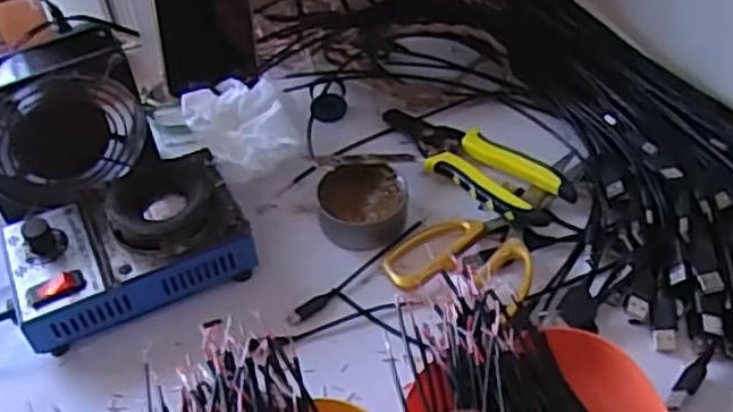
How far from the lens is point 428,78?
618 millimetres

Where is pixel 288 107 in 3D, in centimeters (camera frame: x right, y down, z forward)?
(-5.8, -7.4, 57.3)

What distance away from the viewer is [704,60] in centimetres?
60.3

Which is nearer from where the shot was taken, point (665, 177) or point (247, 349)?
point (247, 349)

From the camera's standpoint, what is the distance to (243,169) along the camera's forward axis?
547 millimetres

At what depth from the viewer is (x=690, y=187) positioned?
0.507m

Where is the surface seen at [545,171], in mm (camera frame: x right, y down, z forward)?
(127, -24, 541)

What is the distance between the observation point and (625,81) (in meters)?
0.593

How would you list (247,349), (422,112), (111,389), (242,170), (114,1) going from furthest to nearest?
(114,1) > (422,112) > (242,170) > (111,389) > (247,349)

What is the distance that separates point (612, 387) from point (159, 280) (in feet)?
0.918

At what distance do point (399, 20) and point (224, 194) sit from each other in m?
0.214

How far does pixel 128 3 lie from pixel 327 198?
1.118 feet

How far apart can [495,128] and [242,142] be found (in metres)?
0.198

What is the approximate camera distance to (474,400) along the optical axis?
40.0cm

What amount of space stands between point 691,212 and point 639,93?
0.125 m

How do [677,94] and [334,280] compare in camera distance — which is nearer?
[334,280]

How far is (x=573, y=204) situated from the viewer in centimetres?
53.6

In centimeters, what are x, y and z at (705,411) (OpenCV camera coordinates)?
(19.2, 11.6, 43.1)

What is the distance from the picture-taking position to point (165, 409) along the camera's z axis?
420 mm

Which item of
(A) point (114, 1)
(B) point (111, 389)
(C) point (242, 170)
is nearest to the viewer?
(B) point (111, 389)

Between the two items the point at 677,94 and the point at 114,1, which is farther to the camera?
the point at 114,1

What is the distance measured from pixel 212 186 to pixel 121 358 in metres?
0.124

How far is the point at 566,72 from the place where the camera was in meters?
0.616
